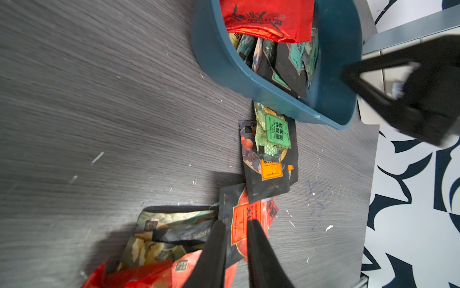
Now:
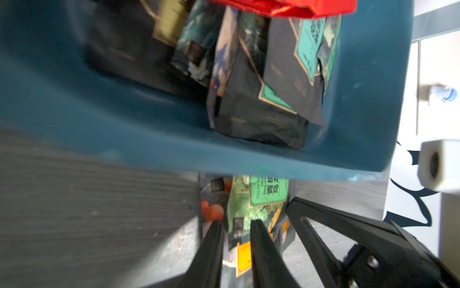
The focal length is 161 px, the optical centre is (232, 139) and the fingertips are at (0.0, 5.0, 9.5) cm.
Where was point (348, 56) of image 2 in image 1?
[326, 61]
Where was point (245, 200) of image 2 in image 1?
[264, 138]
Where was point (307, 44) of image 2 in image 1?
[295, 53]
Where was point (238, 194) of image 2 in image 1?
[260, 134]
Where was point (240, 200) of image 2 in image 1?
[261, 137]
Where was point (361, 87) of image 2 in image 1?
[334, 79]
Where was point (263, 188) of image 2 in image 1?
[273, 134]
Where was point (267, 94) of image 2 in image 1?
[275, 77]
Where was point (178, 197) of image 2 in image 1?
[229, 132]
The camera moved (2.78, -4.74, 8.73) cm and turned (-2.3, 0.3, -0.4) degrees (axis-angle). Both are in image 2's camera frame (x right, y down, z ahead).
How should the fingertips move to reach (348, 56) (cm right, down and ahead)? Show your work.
Match in image 1: (326, 61)
Lens distortion: small
With the camera's turn undone = (326, 61) rotated by (2.3, -0.3, 0.4) degrees = (327, 54)
Shift in x = 327 - 348 = -21 px
Pixels from centre = 327 - 232 = 95 px
Depth = (focal length * move right - pixels from centre * move ahead) / shift = (161 * 2.78 - 95 * 8.73) / (-21) = (447.58 - 829.35) / (-21) = -381.77 / (-21) = 18.2 cm
Right of the camera ~ 13.1 cm
Down from the camera ~ -8.8 cm
From the fingertips = (right, down, depth) - fingertips = (13.1, -8.8, 18.2) - (0.0, 5.0, 9.5) = (13.1, -13.8, 8.7) cm
Is that point where the fingertips would close? no
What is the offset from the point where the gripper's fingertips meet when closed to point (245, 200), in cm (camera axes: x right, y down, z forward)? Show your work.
Match in image 1: (264, 138)
Lens distortion: small
With the camera's turn undone = (264, 138) rotated by (2.3, -0.3, 0.4) degrees = (263, 132)
Shift in y = 132 - 200 = -68 px
Pixels from centre = 132 - 139 = -7 px
Depth = (focal length * move down - pixels from centre * move ahead) / shift = (161 * (-4.74) - (-7) * 8.73) / (-68) = (-763.14 - (-61.11)) / (-68) = -702.03 / (-68) = 10.3 cm
Right of the camera ~ 0.8 cm
Down from the camera ~ 3.6 cm
From the fingertips = (right, down, depth) - fingertips = (0.8, 3.6, 10.3) - (0.0, 5.0, 9.5) = (0.8, -1.4, 0.8) cm
Is that point where the fingertips would close? maybe
